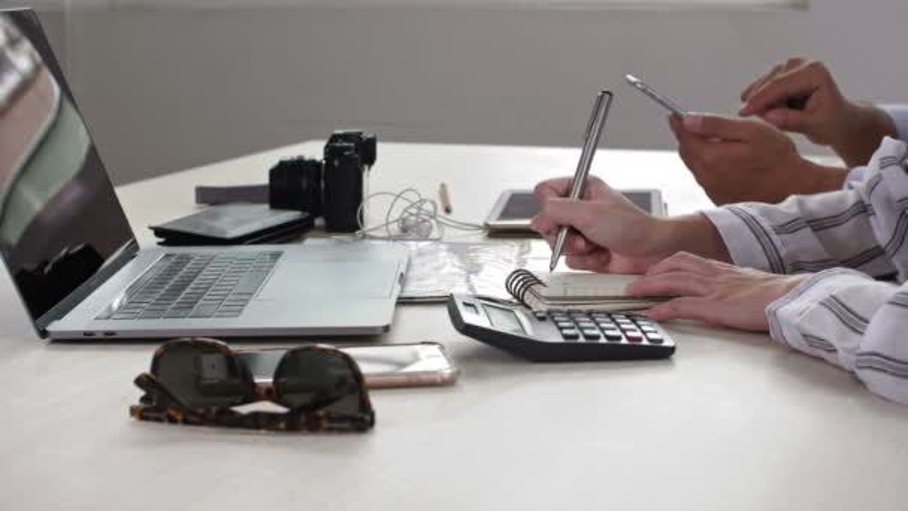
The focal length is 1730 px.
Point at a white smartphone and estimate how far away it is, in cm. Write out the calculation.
Position in the image: (375, 363)
Opposite edges: (241, 357), (456, 368)
Span in the image = √((456 - 241)² + (368 - 357)²) = 215 px
True span ≈ 13.6 cm
Depth = focal length · true span / span in the image = 1730 · 13.6 / 215 = 109.4 cm
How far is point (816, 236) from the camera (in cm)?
140.0
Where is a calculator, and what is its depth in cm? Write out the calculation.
Position in the image: (559, 330)
Opposite edges: (451, 319), (672, 345)
Span in the image = √((672 - 451)² + (345 - 319)²) = 223 px
True span ≈ 14.7 cm
Depth = focal length · true span / span in the image = 1730 · 14.7 / 223 = 114.0 cm
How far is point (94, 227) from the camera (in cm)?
131.6
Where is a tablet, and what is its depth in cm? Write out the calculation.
Position in the image: (527, 208)
Opposite edges: (486, 218), (660, 199)
Span in the image = √((660 - 486)² + (218 - 199)²) = 175 px
True span ≈ 16.7 cm
Depth = focal length · true span / span in the image = 1730 · 16.7 / 175 = 165.1 cm
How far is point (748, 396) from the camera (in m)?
1.08
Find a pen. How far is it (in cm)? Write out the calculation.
Position in the image: (584, 165)
Opposite edges: (551, 271), (607, 91)
Span in the image = √((607 - 551)² + (271 - 91)²) = 189 px
True span ≈ 15.5 cm
Depth = focal length · true span / span in the image = 1730 · 15.5 / 189 = 141.9 cm
